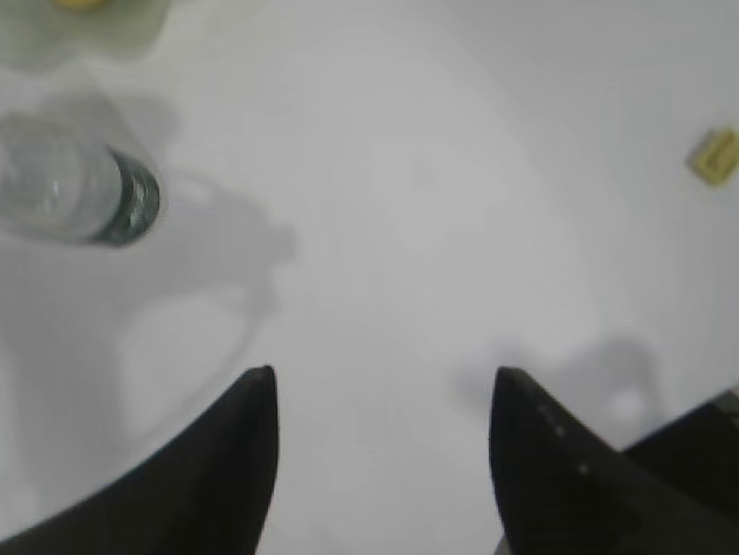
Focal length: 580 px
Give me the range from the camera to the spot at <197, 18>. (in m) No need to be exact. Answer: Roughly 0.37 meters.
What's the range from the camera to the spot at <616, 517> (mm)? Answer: Roughly 70 millimeters.
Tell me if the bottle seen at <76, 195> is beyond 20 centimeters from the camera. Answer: Yep.
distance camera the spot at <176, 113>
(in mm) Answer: Roughly 372 millimeters.
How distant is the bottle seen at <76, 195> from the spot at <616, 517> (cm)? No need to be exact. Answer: Roughly 26 centimeters.
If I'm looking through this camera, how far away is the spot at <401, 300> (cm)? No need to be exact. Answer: Roughly 37 centimeters.
